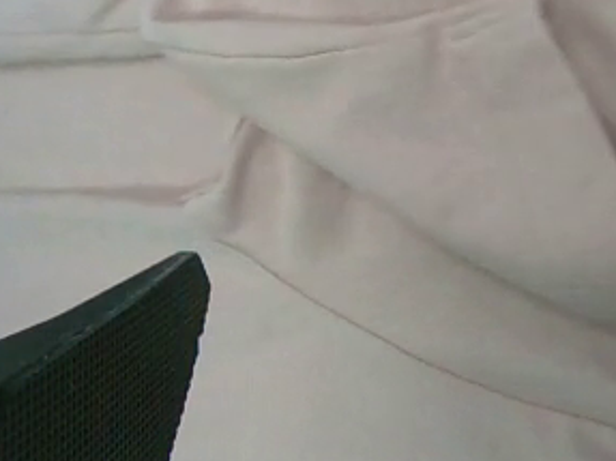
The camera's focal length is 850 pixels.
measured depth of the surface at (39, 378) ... 9.7 centimetres
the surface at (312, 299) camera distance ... 26.4 centimetres
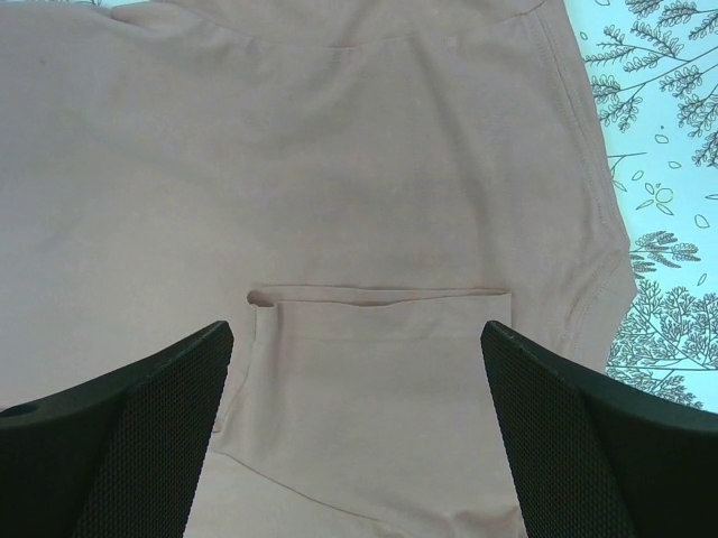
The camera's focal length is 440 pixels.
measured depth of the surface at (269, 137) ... 25.5 centimetres
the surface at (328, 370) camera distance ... 28.2 centimetres
